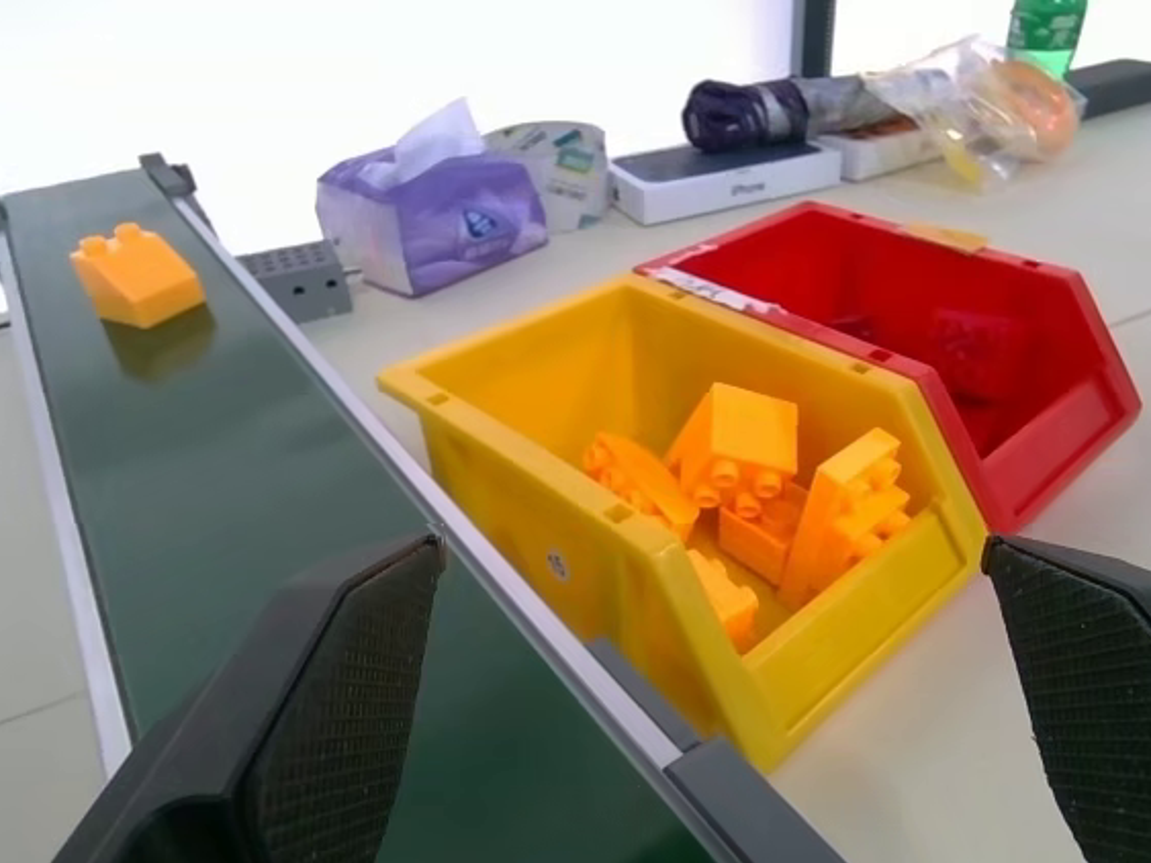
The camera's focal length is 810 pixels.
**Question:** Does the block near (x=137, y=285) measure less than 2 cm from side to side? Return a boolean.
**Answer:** False

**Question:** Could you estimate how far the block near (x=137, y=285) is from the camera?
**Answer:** About 32.6 cm

